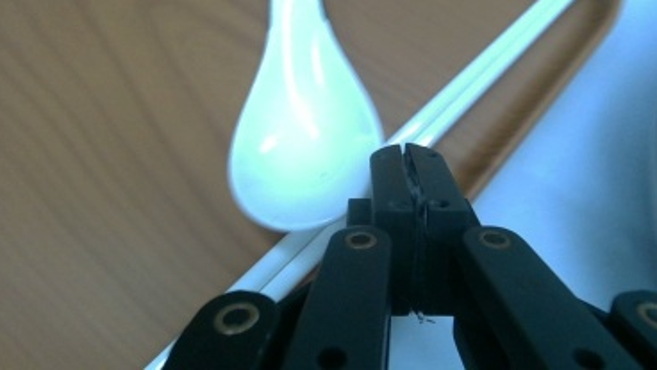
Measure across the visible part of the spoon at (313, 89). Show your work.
Actual span ≈ 4.1 cm
Edge pixels: (256, 79), (370, 100)
Apparent span = sqrt((370 - 256)^2 + (100 - 79)^2) = 116 px
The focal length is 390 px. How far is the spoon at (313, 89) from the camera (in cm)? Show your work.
Distance = focal length * actual span / apparent span = 390 * 4.1 / 116 = 13.8 cm
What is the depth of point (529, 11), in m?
0.133
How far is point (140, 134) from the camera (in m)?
0.134
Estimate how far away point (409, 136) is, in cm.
12.5
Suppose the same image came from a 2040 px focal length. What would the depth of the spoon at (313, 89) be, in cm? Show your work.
Distance = focal length * actual span / apparent span = 2040 * 4.1 / 116 = 72.1 cm
